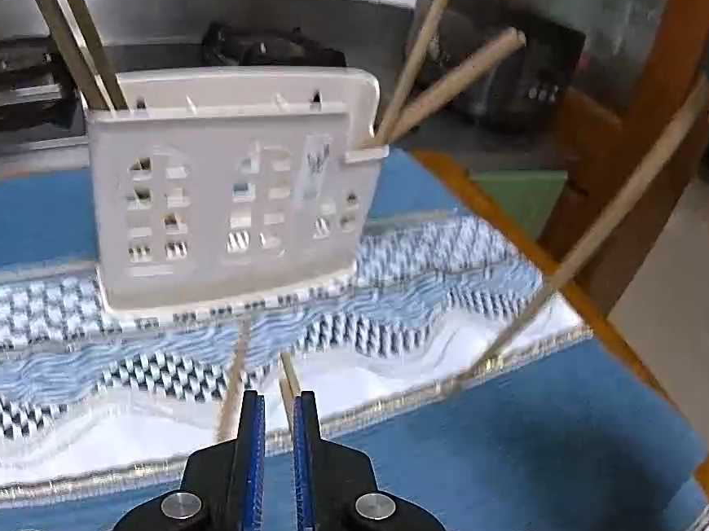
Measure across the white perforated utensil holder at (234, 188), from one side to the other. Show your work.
Actual span ≈ 15.6 cm
Edge pixels: (232, 69), (250, 300)
Span in the image = √((250 - 232)² + (300 - 69)²) = 232 px
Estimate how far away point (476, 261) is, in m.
0.430
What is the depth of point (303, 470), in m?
0.092
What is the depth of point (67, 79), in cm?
64.2
